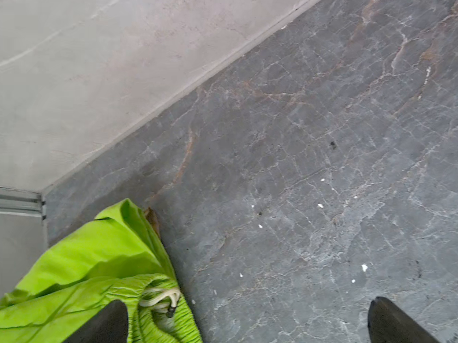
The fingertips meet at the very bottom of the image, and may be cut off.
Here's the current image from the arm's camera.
How much more forward travel do the fingers need to be level with the green cloth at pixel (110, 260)?
17.2 cm
